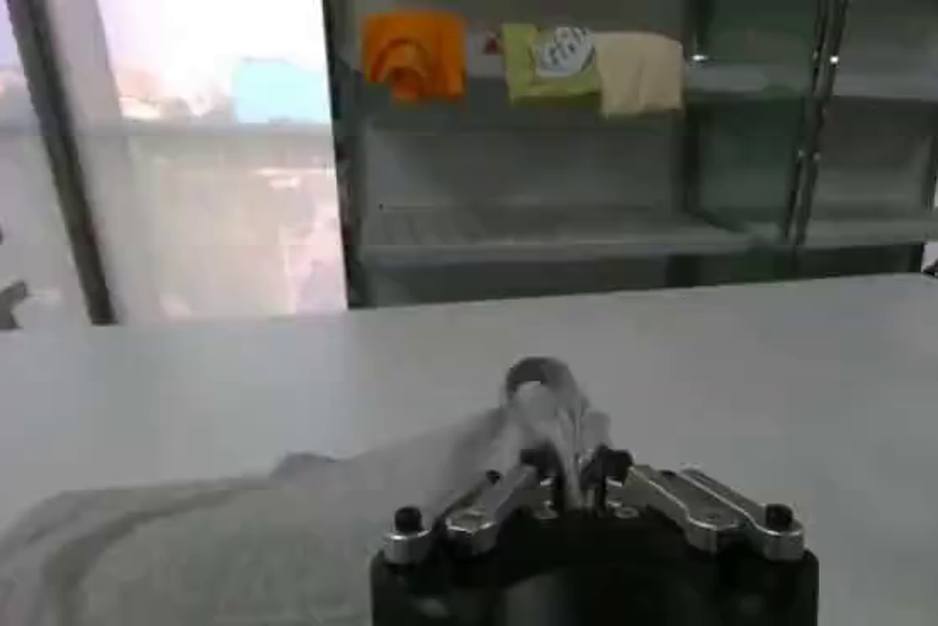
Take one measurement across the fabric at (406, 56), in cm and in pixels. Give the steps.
True size ≈ 18.2 cm
Edge pixels: (362, 56), (464, 56)
Size in pixels = 464 − 362 = 102 px
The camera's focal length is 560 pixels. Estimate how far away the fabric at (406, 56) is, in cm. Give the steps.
Depth = focal length × true size / size in pixels = 560 × 18.2 / 102 = 99.9 cm
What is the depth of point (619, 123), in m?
1.548
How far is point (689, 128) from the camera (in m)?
1.576
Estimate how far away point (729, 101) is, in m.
1.408
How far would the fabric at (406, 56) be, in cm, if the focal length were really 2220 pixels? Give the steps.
Depth = focal length × true size / size in pixels = 2220 × 18.2 / 102 = 396.1 cm
